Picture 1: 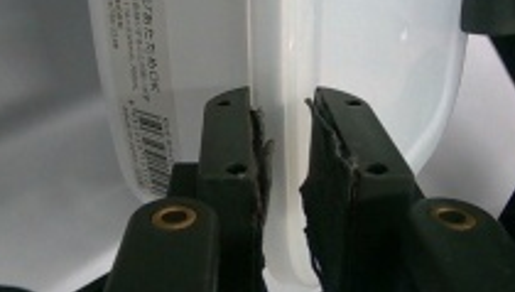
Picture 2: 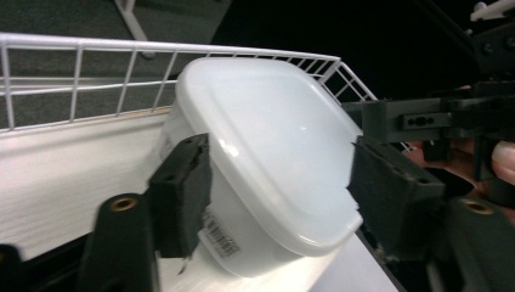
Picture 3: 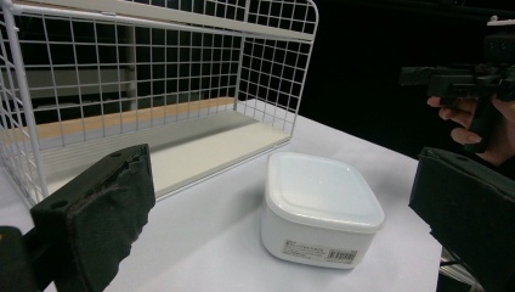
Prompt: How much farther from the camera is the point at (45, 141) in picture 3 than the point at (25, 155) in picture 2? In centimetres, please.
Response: 24.1 cm

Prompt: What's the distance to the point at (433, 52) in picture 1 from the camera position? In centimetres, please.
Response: 18.4 cm

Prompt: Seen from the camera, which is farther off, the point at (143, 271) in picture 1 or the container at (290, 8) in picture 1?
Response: the container at (290, 8) in picture 1

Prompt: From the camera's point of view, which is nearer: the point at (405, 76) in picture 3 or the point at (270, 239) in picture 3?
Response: the point at (270, 239) in picture 3

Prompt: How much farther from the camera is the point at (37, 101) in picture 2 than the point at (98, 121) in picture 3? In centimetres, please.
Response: 57.0 cm

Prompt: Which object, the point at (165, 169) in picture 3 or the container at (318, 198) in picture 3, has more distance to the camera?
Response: the point at (165, 169) in picture 3

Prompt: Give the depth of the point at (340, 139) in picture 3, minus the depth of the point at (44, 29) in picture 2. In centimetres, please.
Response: -54.1 cm

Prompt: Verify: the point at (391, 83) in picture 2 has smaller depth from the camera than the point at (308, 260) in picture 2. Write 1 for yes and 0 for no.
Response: 0

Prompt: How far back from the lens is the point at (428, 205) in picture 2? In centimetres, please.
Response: 6.8 cm

